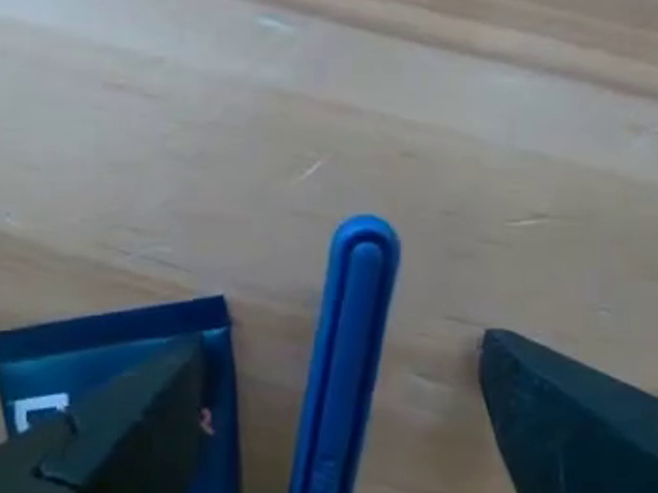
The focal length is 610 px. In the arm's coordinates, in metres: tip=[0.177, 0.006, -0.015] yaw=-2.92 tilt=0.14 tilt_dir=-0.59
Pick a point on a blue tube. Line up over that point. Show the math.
Blue tube: at (345, 380)
Spot straight below the gripper: (355, 351)
Offset right in the picture ≈ -0.001 m
Offset up in the picture ≈ 0.000 m
Picture right, in the arm's axes = (cos(yaw), sin(yaw)) = (cos(-2.92), sin(-2.92)) = (-0.976, -0.220)
Picture up, in the arm's axes = (-sin(yaw), cos(yaw)) = (0.220, -0.976)
Move = offset right * picture right + offset up * picture up = -0.001 * (-0.976, -0.220) + 0.000 * (0.220, -0.976) = (0.001, 0.000) m
Target = tip + move = (0.177, 0.006) + (0.001, 0.000) = (0.178, 0.006) m
Length of the move = sqrt(0.001^2 + 0.000^2) = 0.001 m
Lined up before the move (within 0.02 m)? 0.001 < 0.02, so yes
